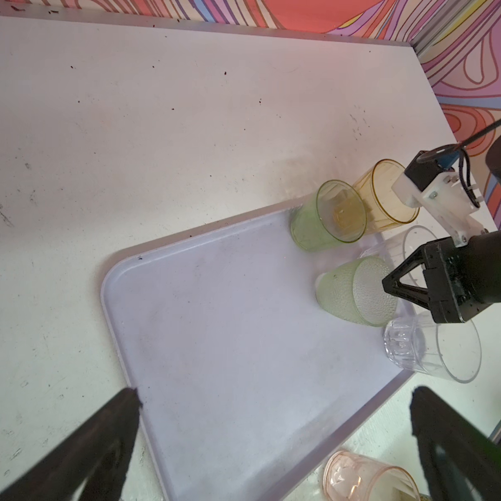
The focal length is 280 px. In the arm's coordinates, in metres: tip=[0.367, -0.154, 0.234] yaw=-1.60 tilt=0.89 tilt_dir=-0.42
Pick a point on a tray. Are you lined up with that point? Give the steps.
Tray: pixel (259, 378)
Where the gripper would land, going straight down: (178, 370)
Offset right in the picture: about 0.089 m
Offset up in the picture: about -0.010 m
Picture right, in the arm's axes = (cos(yaw), sin(yaw)) = (cos(-1.60), sin(-1.60)) = (-0.029, -1.000)
Picture up, in the arm's axes = (-sin(yaw), cos(yaw)) = (1.000, -0.029)
Move = offset right * picture right + offset up * picture up = 0.089 * (-0.029, -1.000) + (-0.010) * (1.000, -0.029) = (-0.013, -0.089) m
Goal = tip + move = (0.367, -0.154) + (-0.013, -0.089) = (0.354, -0.243) m
Length of the move = sqrt((-0.013)^2 + (-0.089)^2) = 0.090 m
Lined up (within 0.02 m)? 0.090 >= 0.02, so no
